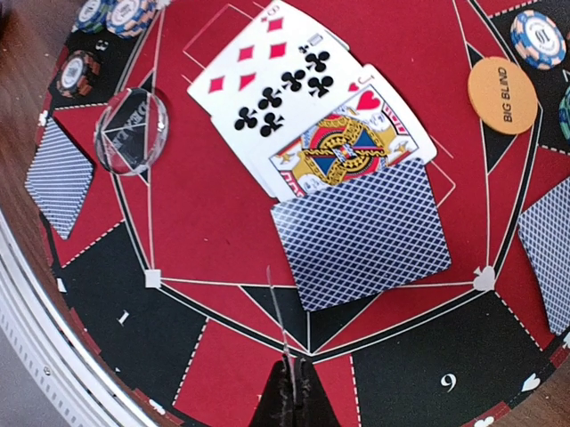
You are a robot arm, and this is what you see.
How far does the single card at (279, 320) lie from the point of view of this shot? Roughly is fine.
roughly 156 mm
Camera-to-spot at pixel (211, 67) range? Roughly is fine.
roughly 171 mm
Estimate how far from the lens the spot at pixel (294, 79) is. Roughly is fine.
roughly 157 mm
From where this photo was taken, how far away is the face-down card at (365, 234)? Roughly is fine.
roughly 154 mm
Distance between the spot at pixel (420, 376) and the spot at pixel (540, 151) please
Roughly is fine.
roughly 153 mm
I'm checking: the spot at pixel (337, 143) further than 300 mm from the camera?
no
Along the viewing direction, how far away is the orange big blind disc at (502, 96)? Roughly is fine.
roughly 136 mm
